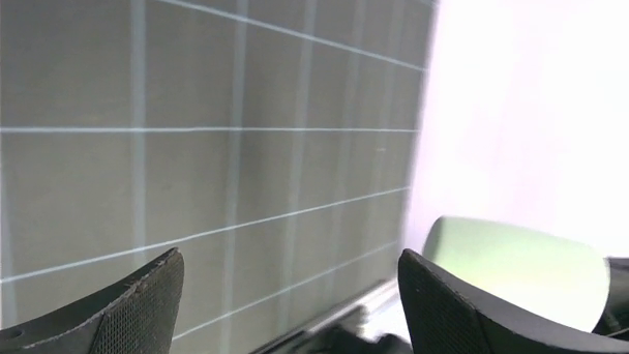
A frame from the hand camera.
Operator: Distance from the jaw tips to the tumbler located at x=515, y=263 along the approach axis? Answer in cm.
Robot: ~6.1 cm
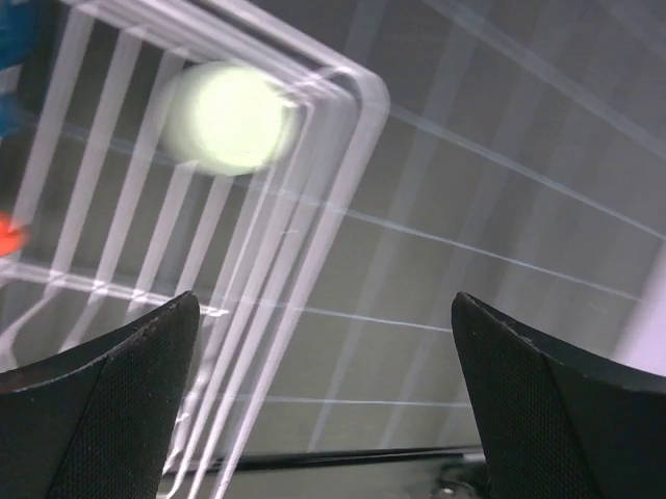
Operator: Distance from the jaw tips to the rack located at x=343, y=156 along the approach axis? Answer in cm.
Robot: ~24.0 cm
